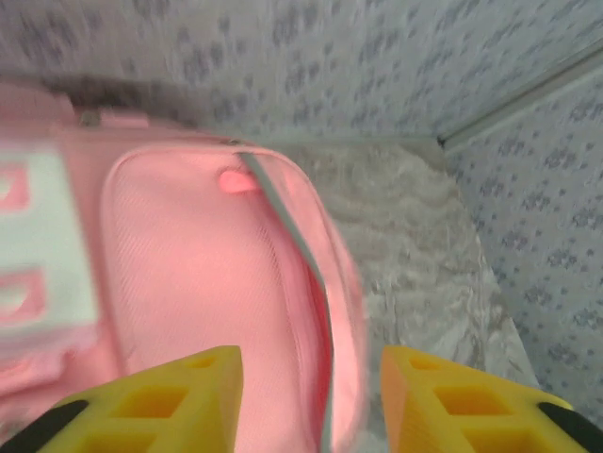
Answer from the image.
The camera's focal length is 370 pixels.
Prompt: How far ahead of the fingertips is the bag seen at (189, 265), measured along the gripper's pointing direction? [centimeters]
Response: 12.2 cm

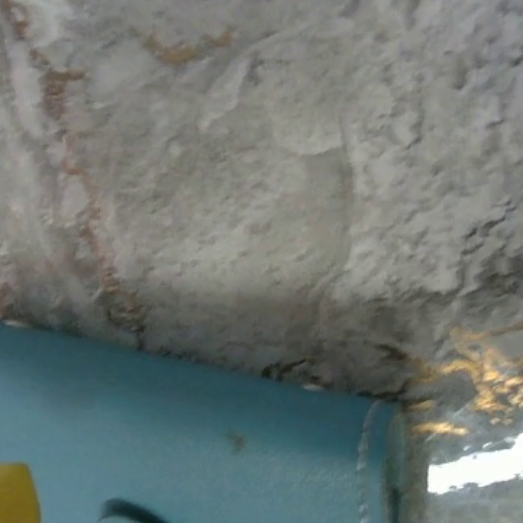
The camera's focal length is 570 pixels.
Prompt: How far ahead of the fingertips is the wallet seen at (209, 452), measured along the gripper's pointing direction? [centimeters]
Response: 0.5 cm

